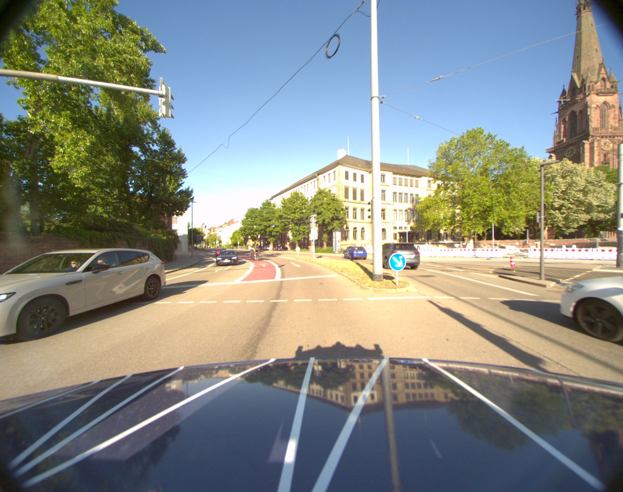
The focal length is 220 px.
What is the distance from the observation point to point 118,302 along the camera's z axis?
225 inches

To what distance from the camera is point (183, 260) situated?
27146 millimetres

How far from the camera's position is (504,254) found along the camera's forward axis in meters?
30.1

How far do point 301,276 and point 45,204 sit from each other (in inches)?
522

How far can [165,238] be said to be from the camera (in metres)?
21.2

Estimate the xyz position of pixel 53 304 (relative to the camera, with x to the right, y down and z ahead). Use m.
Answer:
(-5.22, 1.14, 4.41)

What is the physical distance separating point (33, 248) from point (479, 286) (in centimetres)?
2016

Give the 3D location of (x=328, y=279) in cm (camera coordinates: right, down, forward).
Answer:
(77, 149, 1057)

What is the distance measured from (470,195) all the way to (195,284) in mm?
38965

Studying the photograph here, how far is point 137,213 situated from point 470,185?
4488 cm

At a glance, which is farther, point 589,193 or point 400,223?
point 400,223

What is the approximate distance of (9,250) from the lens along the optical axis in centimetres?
977

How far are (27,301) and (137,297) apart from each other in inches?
98.8

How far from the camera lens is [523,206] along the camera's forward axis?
31.6 meters

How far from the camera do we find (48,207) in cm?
1224

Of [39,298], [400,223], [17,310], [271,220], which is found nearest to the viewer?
[17,310]

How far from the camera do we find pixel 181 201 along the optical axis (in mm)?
26270

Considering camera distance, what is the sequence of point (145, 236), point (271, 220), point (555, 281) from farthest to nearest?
point (271, 220) → point (145, 236) → point (555, 281)

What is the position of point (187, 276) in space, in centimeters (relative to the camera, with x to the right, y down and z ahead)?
(-794, 177, 1388)

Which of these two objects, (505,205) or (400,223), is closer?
(505,205)

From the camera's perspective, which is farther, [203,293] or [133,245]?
[133,245]

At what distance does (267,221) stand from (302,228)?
17044mm

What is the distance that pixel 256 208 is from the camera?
7823 cm
